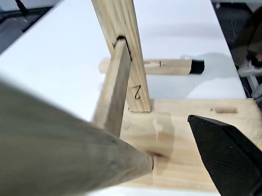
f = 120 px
the spot at pixel (113, 23) camera range: 0.101 m
the spot at pixel (201, 124) depth value: 0.083 m
depth at the spot at pixel (197, 77): 0.273 m
